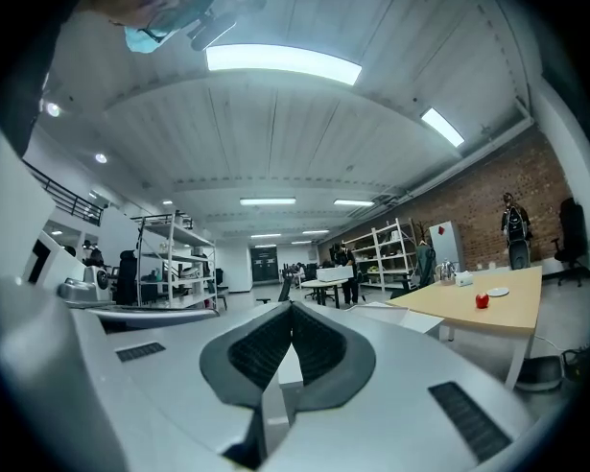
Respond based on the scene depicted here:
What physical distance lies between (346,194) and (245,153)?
111.49 inches

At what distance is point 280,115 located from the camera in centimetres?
144.3

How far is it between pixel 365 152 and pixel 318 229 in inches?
164.26

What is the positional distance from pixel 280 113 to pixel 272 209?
303.6 centimetres

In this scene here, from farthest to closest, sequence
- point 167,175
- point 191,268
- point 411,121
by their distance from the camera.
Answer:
point 191,268
point 167,175
point 411,121

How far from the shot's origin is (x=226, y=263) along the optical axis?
5.95m

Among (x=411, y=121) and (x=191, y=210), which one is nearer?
(x=411, y=121)

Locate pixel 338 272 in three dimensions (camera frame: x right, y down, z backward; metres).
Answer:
(0.864, 0.743, -2.797)

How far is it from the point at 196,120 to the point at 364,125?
7.234ft

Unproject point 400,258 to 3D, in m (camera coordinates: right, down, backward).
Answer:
(3.140, 0.687, -3.751)

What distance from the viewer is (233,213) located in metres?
4.23

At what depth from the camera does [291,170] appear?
2.58 metres

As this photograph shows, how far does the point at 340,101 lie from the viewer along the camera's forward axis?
4.163 ft

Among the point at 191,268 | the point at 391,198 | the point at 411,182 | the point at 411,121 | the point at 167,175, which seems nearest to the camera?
the point at 411,121

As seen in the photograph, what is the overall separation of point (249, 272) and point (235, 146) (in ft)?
17.69

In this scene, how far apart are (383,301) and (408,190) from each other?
3.13 metres

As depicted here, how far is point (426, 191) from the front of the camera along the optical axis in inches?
110.47

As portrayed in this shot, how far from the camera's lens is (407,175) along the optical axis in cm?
287.5

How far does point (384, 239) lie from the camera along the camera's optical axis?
4184 mm

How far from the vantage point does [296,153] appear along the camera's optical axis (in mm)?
2132

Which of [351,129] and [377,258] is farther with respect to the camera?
[377,258]

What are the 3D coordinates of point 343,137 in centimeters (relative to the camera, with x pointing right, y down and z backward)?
(73.8, -147.1, -185.5)

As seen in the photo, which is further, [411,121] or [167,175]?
[167,175]
